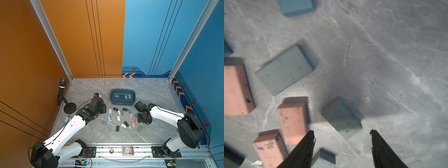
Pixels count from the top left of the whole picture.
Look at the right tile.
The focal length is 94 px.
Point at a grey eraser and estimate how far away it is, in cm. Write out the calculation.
Pixel: (341, 117)
Endpoints: (333, 126), (351, 111)
Span in pixels = sqrt((351 - 333)^2 + (126 - 111)^2) = 23 px
True span ≈ 2.6 cm
Distance from the camera = focal length * true span / span in pixels = 94 * 2.6 / 23 = 10.6 cm
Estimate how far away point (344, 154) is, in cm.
13.0
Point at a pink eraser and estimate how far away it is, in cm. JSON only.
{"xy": [293, 122], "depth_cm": 9.8}
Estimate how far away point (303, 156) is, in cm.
7.3
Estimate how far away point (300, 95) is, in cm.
10.1
